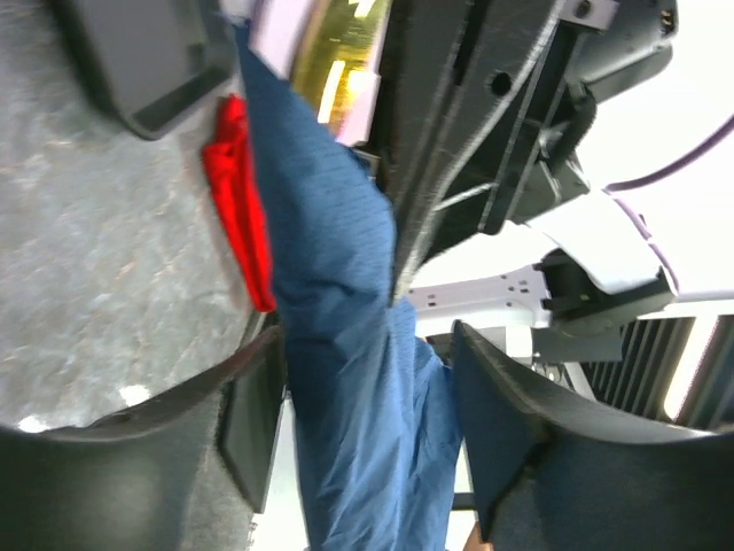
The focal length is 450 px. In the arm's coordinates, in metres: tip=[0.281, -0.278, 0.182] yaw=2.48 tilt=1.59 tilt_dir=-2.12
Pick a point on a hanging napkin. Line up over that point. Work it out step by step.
Hanging napkin: pixel (344, 344)
Going straight down, the gripper lands at: (368, 333)
Gap right in the image ≈ -0.026 m
Gap up in the image ≈ -0.024 m
Image right, in the arm's axes = (cos(yaw), sin(yaw)) = (cos(2.48), sin(2.48)) = (-0.789, 0.614)
Image up, in the arm's axes = (-sin(yaw), cos(yaw)) = (-0.614, -0.789)
Move = gap right · image right + gap up · image up = -0.026 · (-0.789, 0.614) + (-0.024) · (-0.614, -0.789) = (0.035, 0.003) m
Goal = tip + move = (0.281, -0.278) + (0.035, 0.003) = (0.316, -0.275) m
Distance to move = √(0.035² + 0.003²) = 0.035 m
Lined up before moving (within 0.02 m)? 0.035 ≥ 0.02, so no
